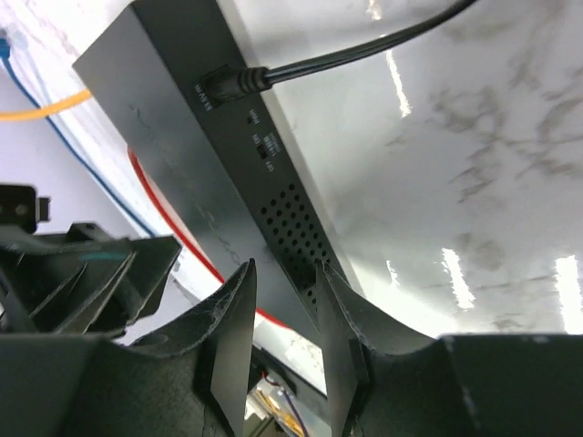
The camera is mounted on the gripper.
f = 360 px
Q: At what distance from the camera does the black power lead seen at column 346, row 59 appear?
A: Its depth is about 0.083 meters.
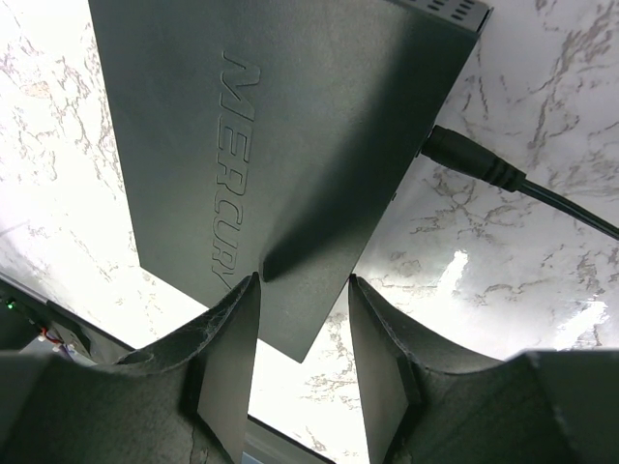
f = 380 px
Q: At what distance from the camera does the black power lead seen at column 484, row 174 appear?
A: Its depth is about 0.094 meters.
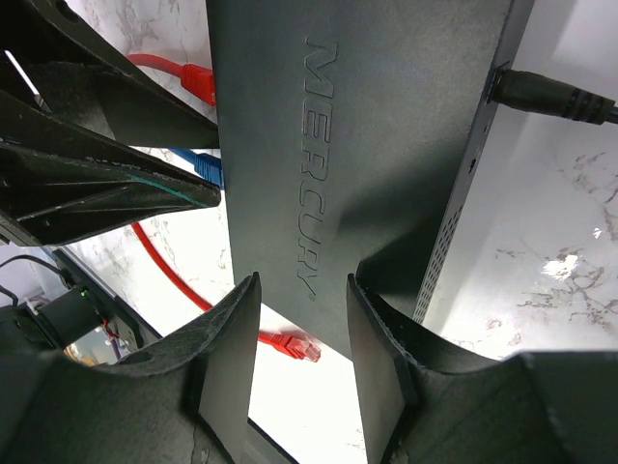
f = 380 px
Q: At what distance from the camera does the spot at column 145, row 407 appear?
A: Its depth is about 0.050 meters.
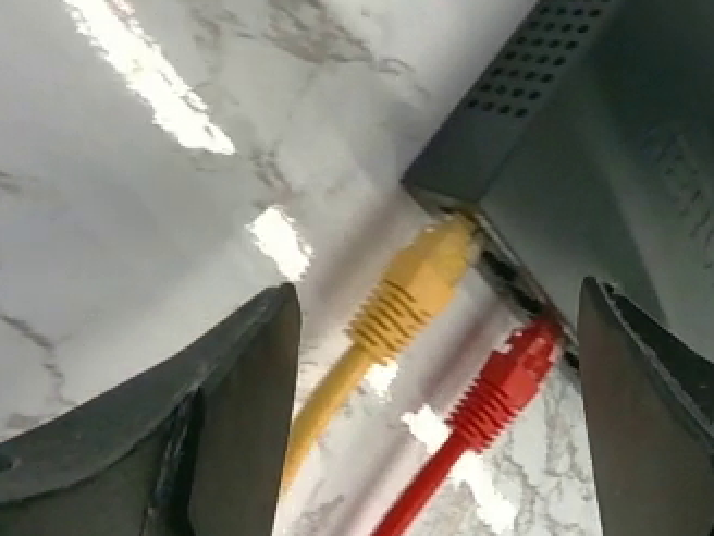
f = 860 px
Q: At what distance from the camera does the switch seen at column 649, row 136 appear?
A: Its depth is about 0.195 meters.
